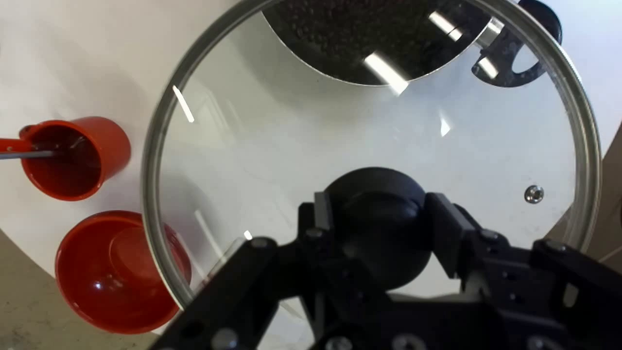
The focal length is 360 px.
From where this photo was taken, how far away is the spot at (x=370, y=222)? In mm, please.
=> Somewhere near 157 millimeters.
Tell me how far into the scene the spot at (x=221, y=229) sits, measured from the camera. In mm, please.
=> I'd say 497 millimeters.
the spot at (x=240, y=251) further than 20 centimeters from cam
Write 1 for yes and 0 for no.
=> 0
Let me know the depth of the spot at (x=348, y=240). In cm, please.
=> About 15.9 centimeters from the camera.
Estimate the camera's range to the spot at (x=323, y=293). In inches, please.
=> Its depth is about 4.0 inches.
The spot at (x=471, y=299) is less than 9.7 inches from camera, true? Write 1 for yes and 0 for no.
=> 1
